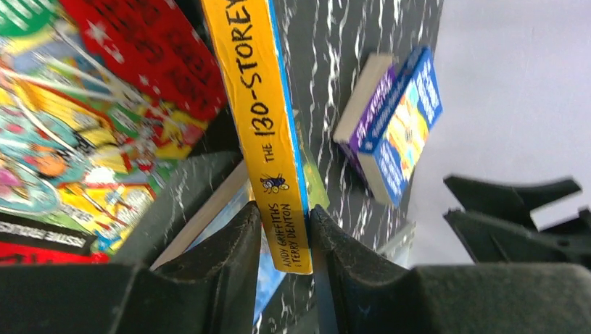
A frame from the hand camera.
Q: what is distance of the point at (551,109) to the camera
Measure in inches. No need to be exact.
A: 24in.
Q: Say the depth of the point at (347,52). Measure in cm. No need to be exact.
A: 37cm.
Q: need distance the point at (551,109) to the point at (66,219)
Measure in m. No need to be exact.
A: 0.76m.
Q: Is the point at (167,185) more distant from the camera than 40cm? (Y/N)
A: N.
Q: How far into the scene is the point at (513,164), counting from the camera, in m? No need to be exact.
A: 0.65m.
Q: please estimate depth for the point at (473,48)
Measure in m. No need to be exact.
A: 0.65m.
